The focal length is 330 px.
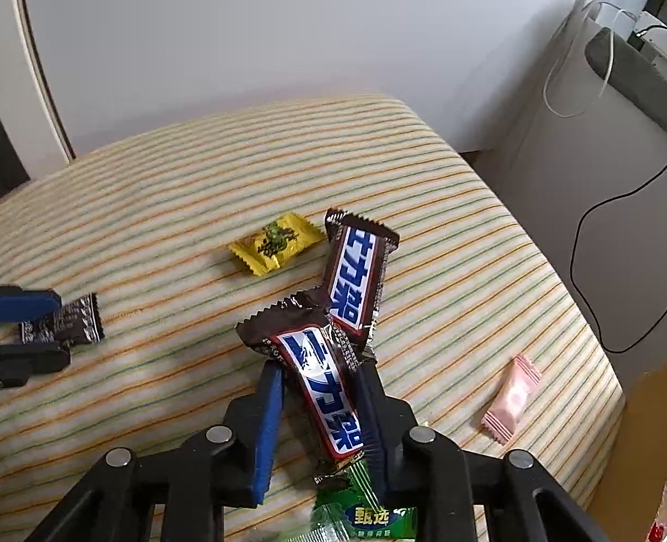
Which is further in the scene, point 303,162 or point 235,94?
point 235,94

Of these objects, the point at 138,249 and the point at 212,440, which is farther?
the point at 138,249

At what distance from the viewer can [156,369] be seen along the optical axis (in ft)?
0.425

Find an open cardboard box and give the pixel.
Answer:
[664, 464]

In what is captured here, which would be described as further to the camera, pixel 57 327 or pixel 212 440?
pixel 57 327

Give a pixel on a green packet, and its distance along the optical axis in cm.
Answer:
(367,513), 11.0 cm

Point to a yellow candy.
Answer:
[275, 242]

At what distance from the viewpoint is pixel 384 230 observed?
0.179 m

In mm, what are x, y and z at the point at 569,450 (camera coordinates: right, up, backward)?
(143, -104, -139)

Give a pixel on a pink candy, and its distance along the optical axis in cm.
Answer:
(511, 396), 14.8 cm

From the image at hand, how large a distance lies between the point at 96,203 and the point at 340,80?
0.243 metres

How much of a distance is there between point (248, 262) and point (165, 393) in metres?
0.073

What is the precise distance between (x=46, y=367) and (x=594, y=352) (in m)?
0.326

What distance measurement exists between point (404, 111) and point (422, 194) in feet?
0.357

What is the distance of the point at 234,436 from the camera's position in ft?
0.245

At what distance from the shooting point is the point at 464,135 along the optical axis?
461 mm

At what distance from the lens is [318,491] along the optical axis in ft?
0.383

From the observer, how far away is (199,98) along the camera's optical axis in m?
0.234

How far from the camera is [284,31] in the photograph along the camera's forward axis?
218mm

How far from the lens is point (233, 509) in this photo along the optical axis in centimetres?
10.5

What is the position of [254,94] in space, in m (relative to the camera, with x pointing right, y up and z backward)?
(-0.067, 0.156, -0.260)
